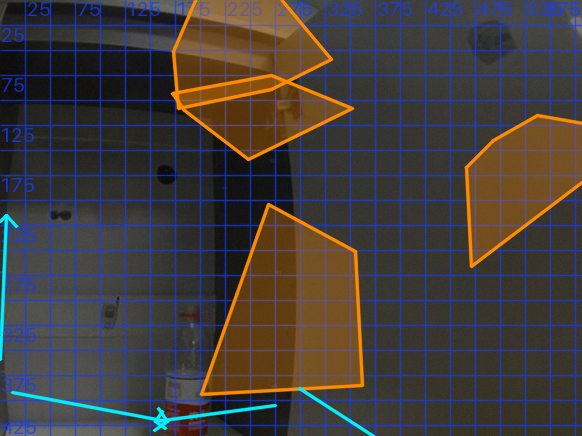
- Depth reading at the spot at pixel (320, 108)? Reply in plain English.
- It's 44.3cm away.
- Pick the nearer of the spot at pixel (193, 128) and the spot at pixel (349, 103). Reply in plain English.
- The spot at pixel (349, 103) is nearer the lens.
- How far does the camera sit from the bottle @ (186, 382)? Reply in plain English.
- Roughly 44.4cm from the viewpoint.
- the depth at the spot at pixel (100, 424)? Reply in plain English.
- It's 49.1cm away.
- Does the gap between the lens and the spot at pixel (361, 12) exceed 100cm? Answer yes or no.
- No.
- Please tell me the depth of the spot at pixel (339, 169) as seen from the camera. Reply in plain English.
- 41.2cm or so.
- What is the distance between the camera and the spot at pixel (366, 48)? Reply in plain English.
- That's 37.9cm.
